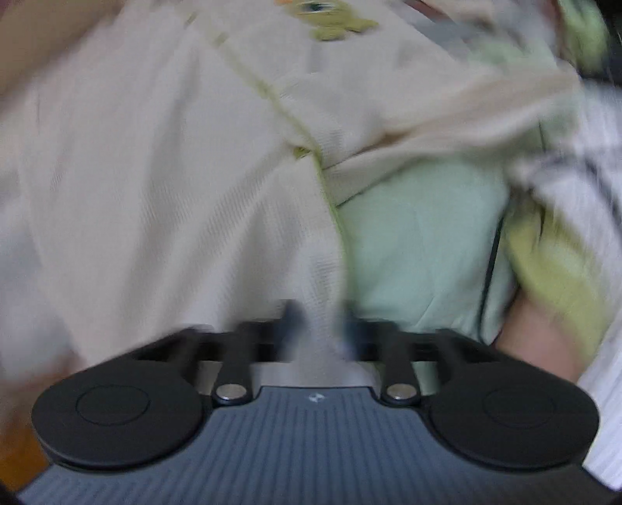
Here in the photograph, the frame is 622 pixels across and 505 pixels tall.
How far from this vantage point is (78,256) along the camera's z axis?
0.19 metres

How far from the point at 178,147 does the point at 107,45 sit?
33.1cm

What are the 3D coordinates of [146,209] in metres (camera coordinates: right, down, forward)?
(-0.131, -0.035, 0.200)

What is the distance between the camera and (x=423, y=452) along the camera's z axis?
0.04 meters

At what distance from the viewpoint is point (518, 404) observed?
0.05 metres

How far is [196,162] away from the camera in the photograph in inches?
8.39

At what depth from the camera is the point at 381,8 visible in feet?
0.97

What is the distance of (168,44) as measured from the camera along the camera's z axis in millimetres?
276

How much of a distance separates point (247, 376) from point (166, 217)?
0.547 feet

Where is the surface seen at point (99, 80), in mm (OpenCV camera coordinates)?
(-286, -230, 257)

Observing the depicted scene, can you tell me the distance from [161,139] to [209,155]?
61mm

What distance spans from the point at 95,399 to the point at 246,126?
22.5 centimetres

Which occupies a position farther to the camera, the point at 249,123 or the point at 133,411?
the point at 249,123

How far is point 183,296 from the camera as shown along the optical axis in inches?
6.91

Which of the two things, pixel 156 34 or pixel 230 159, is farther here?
pixel 156 34

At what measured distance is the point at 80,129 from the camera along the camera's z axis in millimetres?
229

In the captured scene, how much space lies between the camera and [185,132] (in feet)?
0.75

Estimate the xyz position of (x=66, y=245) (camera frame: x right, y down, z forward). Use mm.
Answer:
(-218, -8, 189)

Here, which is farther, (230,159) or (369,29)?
(369,29)

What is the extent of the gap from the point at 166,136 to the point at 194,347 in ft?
0.72

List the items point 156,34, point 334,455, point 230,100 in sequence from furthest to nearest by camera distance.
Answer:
point 156,34 → point 230,100 → point 334,455

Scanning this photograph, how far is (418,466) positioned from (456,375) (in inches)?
1.21

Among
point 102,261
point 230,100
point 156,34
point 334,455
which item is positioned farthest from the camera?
point 156,34
